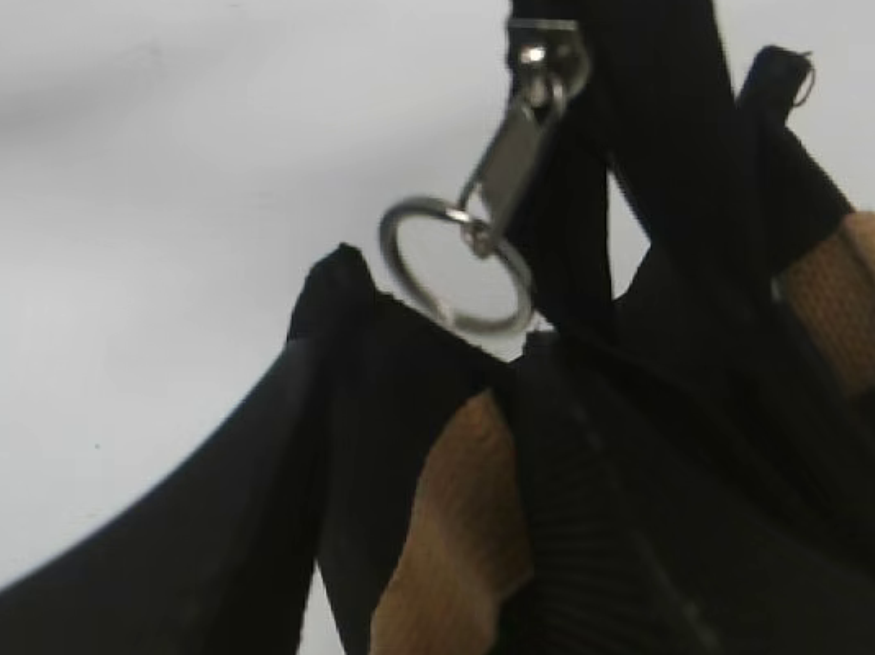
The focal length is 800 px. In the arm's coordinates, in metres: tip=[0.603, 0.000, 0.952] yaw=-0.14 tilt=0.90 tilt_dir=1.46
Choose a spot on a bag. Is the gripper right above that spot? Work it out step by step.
Bag: pixel (500, 508)
Spot straight below the gripper: (440, 545)
Gap right in the image ≈ 0.010 m
Gap up in the image ≈ -0.015 m, after correcting for the viewing angle (in raw pixels, the point is above the landing spot)
Image right, in the arm's axes = (cos(yaw), sin(yaw)) = (cos(-0.14), sin(-0.14)) = (0.990, -0.140)
Image up, in the arm's axes = (-sin(yaw), cos(yaw)) = (0.140, 0.990)
Move = gap right * image right + gap up * image up = 0.010 * (0.990, -0.140) + (-0.015) * (0.140, 0.990) = (0.008, -0.016) m
New position = tip + move = (0.603, 0.000) + (0.008, -0.016) = (0.611, -0.016) m
Length of the move = sqrt(0.008^2 + (-0.016)^2) = 0.018 m
Lined up (within 0.02 m)? 0.018 < 0.02, so yes
